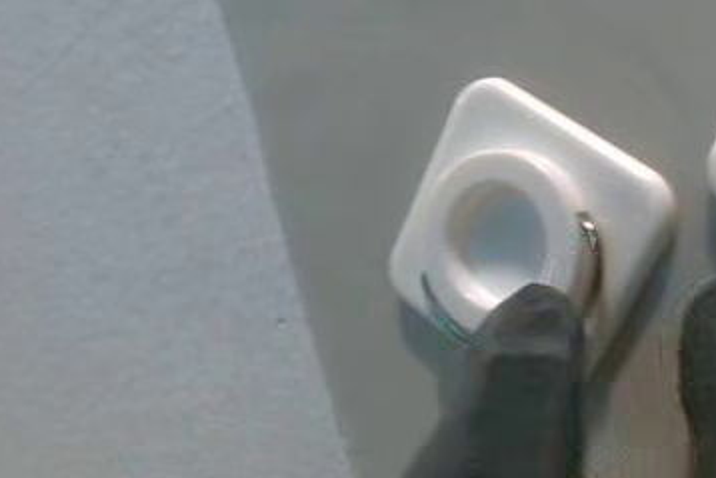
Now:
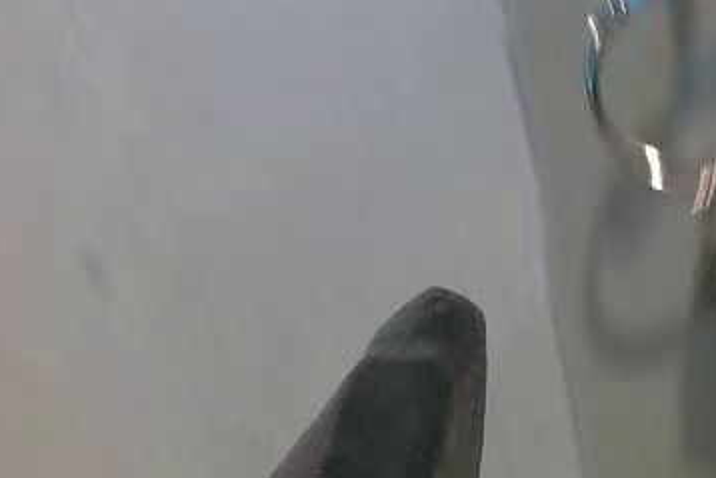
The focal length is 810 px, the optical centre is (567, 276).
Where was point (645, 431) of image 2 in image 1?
out of view
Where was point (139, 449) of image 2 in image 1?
out of view
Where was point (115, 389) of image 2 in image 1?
out of view
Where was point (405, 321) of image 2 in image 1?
on the gripper
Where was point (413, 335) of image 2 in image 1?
on the gripper
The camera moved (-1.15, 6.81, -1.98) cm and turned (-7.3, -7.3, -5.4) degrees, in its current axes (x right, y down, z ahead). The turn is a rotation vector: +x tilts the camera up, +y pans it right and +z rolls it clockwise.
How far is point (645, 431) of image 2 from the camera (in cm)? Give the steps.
Match in image 1: out of view, so can't triangulate
Depth ≈ 20.0 cm
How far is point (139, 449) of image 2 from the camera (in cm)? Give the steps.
Match in image 1: out of view, so can't triangulate
Depth ≈ 39.7 cm
